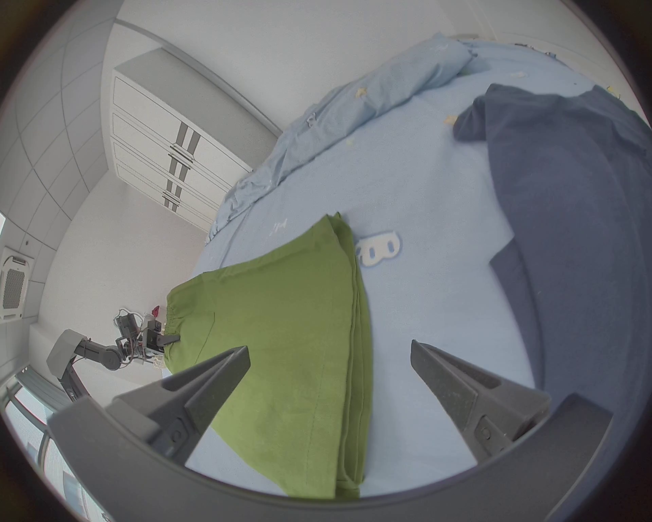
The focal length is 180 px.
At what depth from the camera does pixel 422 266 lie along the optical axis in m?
0.12

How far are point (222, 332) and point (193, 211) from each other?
219.9cm

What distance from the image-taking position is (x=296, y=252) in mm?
209

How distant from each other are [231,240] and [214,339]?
423 millimetres

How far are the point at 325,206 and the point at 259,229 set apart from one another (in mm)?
227

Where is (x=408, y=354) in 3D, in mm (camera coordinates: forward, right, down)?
(102, 56, 62)

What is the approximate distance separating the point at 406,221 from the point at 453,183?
0.196 feet

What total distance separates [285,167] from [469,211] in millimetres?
483

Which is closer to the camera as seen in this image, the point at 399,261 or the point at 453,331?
the point at 453,331

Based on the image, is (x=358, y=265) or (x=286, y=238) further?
(x=286, y=238)

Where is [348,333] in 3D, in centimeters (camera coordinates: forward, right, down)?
(12.8, 1.8, 5.5)

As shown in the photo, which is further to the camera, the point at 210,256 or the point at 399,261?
the point at 210,256

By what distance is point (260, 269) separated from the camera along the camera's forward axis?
243 millimetres

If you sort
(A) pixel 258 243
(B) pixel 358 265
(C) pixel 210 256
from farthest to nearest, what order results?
1. (C) pixel 210 256
2. (A) pixel 258 243
3. (B) pixel 358 265

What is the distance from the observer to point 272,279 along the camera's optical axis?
0.22m

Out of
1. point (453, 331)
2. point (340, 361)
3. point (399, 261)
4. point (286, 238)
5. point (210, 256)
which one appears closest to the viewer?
point (453, 331)

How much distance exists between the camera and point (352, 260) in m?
0.17

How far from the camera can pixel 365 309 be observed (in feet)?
0.45

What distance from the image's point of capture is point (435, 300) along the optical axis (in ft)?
0.35

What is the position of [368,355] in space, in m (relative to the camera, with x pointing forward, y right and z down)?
(0.118, 0.032, 0.069)

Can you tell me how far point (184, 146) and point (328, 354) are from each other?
1681 millimetres

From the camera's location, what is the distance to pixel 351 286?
151 millimetres

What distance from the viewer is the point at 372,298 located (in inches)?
5.52
